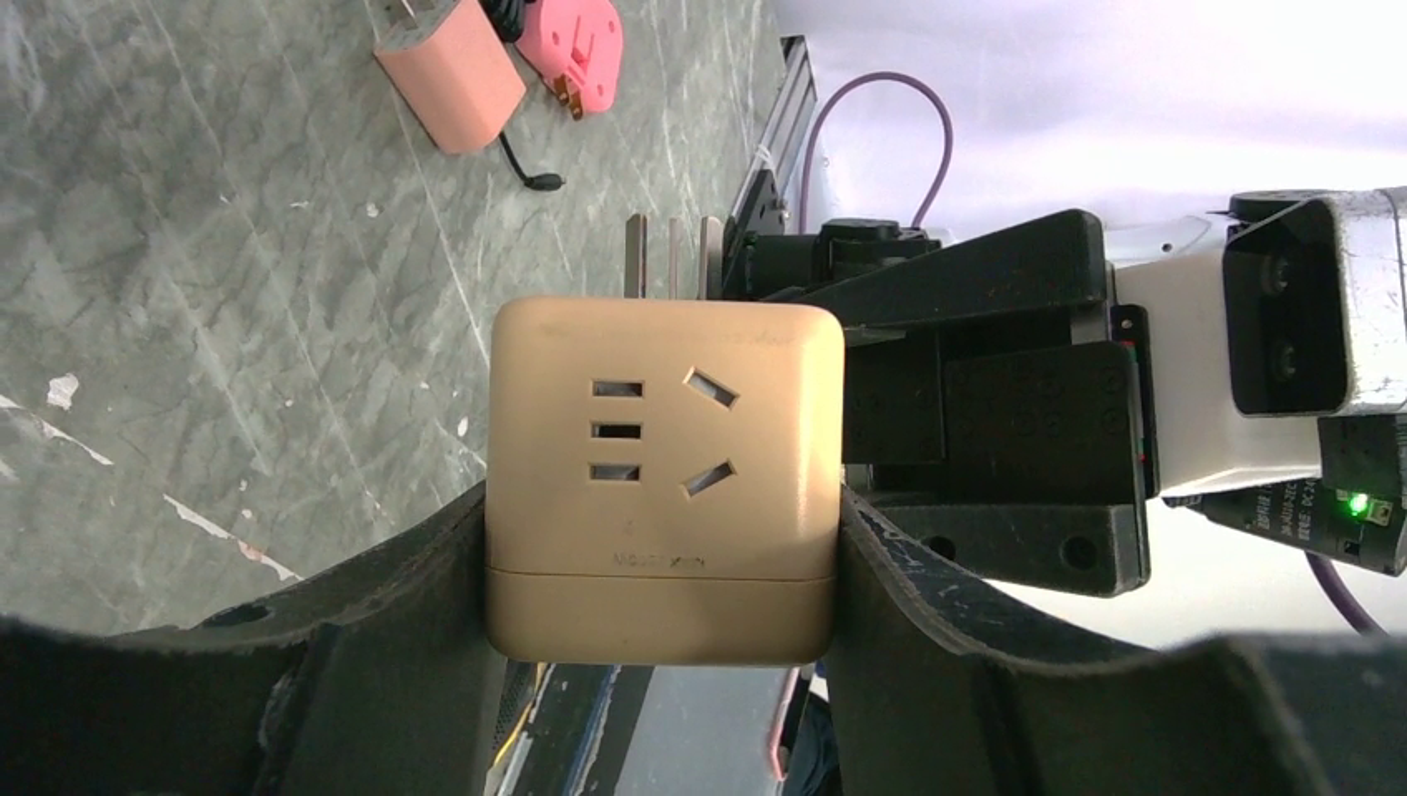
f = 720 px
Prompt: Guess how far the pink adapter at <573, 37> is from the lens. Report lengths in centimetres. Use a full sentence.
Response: The pink adapter at <573, 37> is at a depth of 33.3 centimetres.

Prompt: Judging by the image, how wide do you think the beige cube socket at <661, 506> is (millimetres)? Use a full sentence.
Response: To fit around the beige cube socket at <661, 506>, the fingers should spread 55 millimetres.

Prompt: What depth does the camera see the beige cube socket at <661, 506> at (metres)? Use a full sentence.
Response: The range from the camera to the beige cube socket at <661, 506> is 0.110 metres.

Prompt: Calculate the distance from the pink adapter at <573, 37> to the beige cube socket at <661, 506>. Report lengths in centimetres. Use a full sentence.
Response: The vector from the pink adapter at <573, 37> to the beige cube socket at <661, 506> has a length of 29.5 centimetres.

